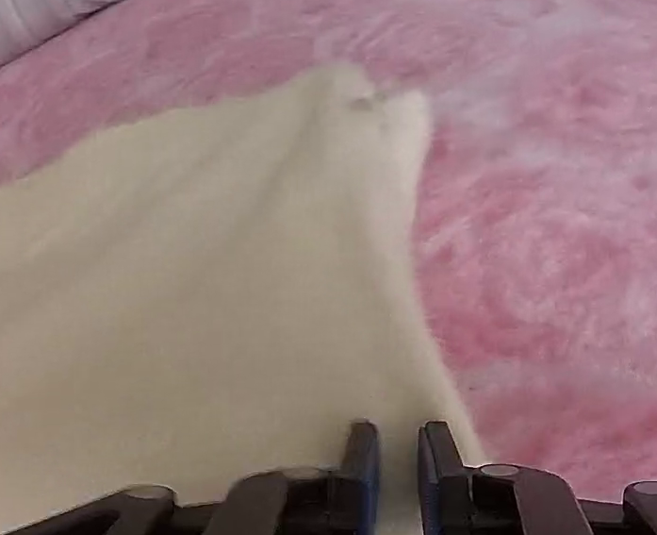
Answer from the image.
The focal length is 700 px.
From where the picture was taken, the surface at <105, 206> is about 326 mm away.
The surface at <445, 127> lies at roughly 313 mm from the camera.
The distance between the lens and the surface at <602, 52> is 319 mm.
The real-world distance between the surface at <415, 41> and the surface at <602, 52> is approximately 121 mm.
